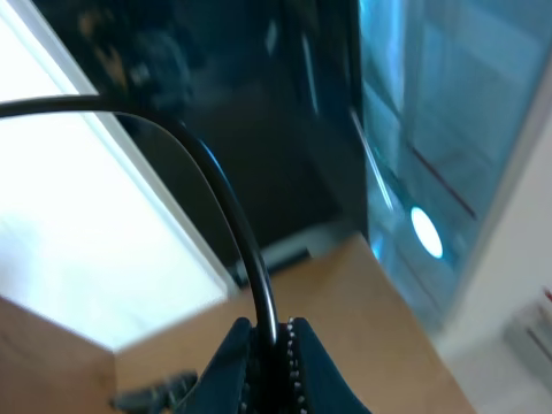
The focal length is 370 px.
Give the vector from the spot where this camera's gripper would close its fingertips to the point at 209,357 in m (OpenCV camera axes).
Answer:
(-0.169, 0.354, 0.864)

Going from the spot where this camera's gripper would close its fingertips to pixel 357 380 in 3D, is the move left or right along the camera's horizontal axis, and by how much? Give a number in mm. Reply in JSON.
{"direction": "right", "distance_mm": 182}

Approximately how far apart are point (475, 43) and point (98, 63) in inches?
38.39

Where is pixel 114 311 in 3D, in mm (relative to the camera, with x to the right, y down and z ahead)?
(-393, 253, 900)

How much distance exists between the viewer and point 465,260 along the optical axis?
1735mm

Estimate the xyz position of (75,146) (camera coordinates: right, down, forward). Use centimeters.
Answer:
(-30.7, -9.2, 56.4)

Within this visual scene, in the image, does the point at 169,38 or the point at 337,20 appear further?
the point at 337,20

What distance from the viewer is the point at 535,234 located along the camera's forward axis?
154.7 centimetres

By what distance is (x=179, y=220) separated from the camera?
790 millimetres

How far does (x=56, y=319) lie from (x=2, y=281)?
184 millimetres

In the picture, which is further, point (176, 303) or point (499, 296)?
point (499, 296)

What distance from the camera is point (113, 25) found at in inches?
23.24

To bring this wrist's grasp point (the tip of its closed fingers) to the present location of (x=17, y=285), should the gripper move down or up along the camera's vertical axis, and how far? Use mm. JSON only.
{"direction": "down", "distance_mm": 119}

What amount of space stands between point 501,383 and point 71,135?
351.2 centimetres

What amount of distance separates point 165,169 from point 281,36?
0.346m

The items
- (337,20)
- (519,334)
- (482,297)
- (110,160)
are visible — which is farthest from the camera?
(519,334)

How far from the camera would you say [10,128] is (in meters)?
0.505

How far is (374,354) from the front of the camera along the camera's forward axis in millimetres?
854

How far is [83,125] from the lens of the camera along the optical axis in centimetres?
54.7

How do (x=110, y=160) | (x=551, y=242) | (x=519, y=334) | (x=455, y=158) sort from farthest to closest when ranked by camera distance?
(x=519, y=334), (x=551, y=242), (x=455, y=158), (x=110, y=160)

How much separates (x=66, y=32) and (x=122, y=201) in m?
0.284

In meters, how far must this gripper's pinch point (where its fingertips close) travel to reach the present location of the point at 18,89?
0.538

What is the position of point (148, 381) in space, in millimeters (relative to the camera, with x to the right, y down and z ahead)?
(-329, 451, 956)

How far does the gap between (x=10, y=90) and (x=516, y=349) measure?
362.5cm

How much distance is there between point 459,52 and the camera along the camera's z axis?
110.5 cm

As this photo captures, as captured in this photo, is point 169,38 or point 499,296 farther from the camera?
point 499,296

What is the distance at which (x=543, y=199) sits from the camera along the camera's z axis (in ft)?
4.381
